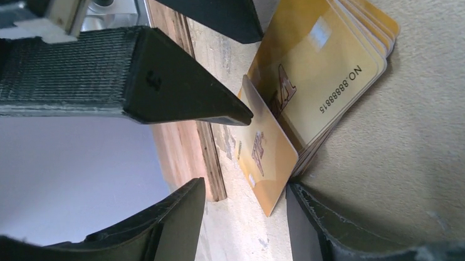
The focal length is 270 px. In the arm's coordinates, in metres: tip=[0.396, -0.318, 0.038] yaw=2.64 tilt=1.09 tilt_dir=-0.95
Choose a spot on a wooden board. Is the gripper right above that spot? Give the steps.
Wooden board: pixel (184, 142)
Where the gripper would land: (268, 178)
Offset right in the image: about -0.139 m
Offset up in the image: about -0.033 m, ignoring height (the point only appears above the landing spot because of the viewpoint)
Image right, in the arm's axes = (cos(yaw), sin(yaw)) = (cos(2.64), sin(2.64)) = (-0.877, 0.481)
Image up, in the arm's axes = (-sin(yaw), cos(yaw)) = (-0.481, -0.877)
Move = offset right * image right + offset up * image up = -0.139 * (-0.877, 0.481) + (-0.033) * (-0.481, -0.877) = (0.138, -0.038) m
Target = tip + move = (0.396, -0.318) + (0.138, -0.038) = (0.534, -0.356) m
Length of the move = sqrt(0.138^2 + (-0.038)^2) = 0.143 m
Lined up (within 0.02 m)? 0.143 >= 0.02, so no
